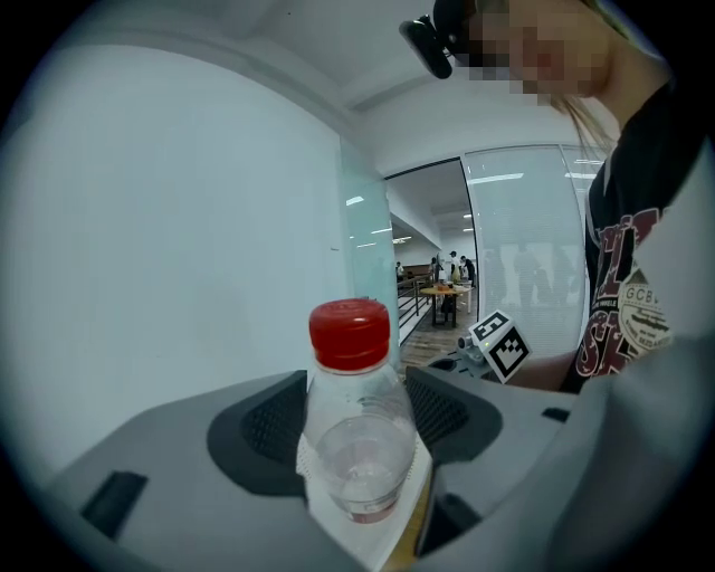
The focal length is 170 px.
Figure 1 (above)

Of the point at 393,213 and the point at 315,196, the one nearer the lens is the point at 315,196.
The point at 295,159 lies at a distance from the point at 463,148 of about 5.3 feet.
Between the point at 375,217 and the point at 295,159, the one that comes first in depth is the point at 295,159.
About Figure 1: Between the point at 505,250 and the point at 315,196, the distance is 5.5 feet.
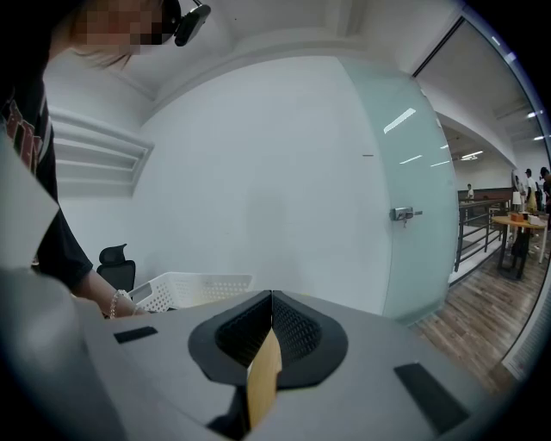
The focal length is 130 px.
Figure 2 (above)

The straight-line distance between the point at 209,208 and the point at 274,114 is 2.6 feet.
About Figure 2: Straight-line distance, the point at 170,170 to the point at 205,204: 1.6 feet.
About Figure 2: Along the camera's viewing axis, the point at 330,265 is 2.6 feet out.
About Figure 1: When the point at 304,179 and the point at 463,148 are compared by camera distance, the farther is the point at 463,148.
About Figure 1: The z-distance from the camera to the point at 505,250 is 4.1 feet.
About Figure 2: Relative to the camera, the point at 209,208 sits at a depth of 2.9 feet.
